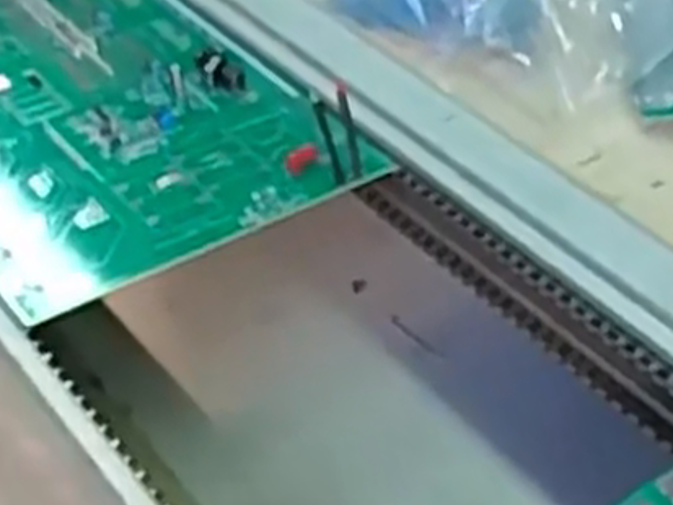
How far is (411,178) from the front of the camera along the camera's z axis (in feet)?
1.947

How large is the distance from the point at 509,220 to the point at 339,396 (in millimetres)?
135

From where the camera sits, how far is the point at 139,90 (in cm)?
66.1

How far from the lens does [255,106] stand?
65.1 cm

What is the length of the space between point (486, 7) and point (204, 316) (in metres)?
0.224

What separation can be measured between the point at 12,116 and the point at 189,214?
0.133 meters

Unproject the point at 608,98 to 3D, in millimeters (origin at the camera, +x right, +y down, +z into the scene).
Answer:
(138, -78, 626)

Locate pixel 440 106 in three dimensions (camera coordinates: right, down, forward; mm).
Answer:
(52, -73, 626)

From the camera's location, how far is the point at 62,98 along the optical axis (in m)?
0.661

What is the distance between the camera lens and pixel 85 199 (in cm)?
58.9

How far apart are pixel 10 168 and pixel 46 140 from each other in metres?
0.026

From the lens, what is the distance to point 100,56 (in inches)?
27.73

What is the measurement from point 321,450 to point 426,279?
0.136 metres

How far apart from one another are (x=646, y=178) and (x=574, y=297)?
0.105 metres

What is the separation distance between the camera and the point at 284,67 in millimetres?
678

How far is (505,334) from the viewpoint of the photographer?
660 millimetres

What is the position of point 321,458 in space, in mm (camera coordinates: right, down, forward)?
(-6, 95, 587)

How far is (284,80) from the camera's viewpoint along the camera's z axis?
2.181 ft
